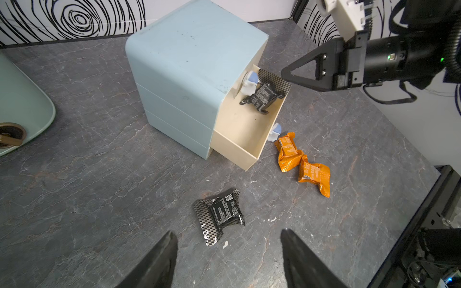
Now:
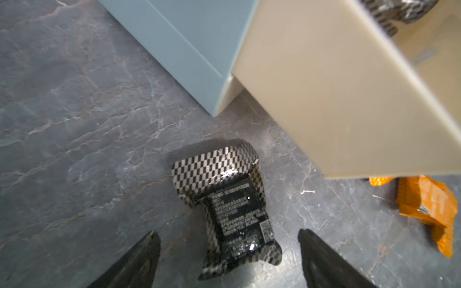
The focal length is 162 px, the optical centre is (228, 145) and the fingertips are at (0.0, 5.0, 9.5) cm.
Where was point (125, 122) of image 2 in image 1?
[171, 170]
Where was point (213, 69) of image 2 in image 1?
[203, 146]
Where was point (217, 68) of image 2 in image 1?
[204, 145]
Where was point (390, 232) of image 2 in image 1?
[297, 192]
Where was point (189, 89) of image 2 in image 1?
[193, 151]
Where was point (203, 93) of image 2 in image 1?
[200, 152]
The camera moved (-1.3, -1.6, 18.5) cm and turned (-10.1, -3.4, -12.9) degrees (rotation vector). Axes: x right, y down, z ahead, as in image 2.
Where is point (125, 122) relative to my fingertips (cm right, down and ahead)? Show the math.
In image 1: (171, 170)
Lens distortion: small
Without the rotation = (171, 170) rotated by (10.1, 3.4, 12.9) degrees = (181, 129)
Disparity in x = 181 − 125 = 56 px
Pixels from centre = 181 − 228 = -47 px
Depth = (focal length × move right − pixels from centre × move ahead) / disparity = (162 × (-1.3) − (-47) × 18.5) / 56 = (-210.6 − (-869.5)) / 56 = 658.9 / 56 = 11.8 cm
Right of the camera = (x − centre x) × depth / focal length = (125 − 228) × 11.8 / 162 = -7.5 cm
Down from the camera = (y − centre y) × depth / focal length = (122 − 145) × 11.8 / 162 = -1.7 cm
Offset = (right, down, depth) − fingertips = (-7.5, -1.7, 11.8) − (0.0, 5.0, 9.5) = (-7.5, -6.7, 2.3) cm
Is that point where the fingertips would close? no
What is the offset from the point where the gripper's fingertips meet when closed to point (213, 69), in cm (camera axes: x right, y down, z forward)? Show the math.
In image 1: (203, 146)
Lens distortion: small, but non-square pixels can throw off triangulation
Depth ≈ 8.4 cm
Right of the camera ≈ -0.8 cm
Down from the camera ≈ -3.7 cm
Offset = (right, down, depth) − fingertips = (-0.8, -3.7, 8.4) − (0.0, 5.0, 9.5) = (-0.8, -8.7, -1.1) cm
Is that point where the fingertips would close? no
